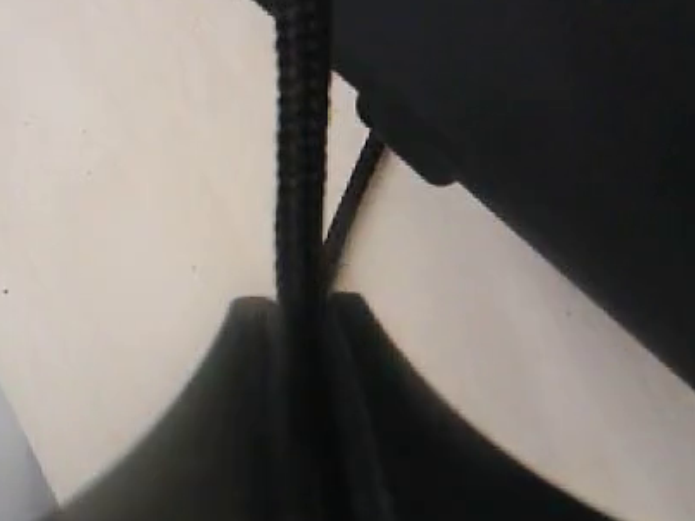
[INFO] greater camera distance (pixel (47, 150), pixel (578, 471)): Pixel (47, 150)
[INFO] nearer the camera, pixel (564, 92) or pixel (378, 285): Pixel (564, 92)
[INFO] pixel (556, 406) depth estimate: 0.249 m
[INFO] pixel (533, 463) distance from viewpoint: 0.256 m
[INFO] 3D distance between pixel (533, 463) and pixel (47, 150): 0.210 m
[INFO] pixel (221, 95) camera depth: 0.280 m
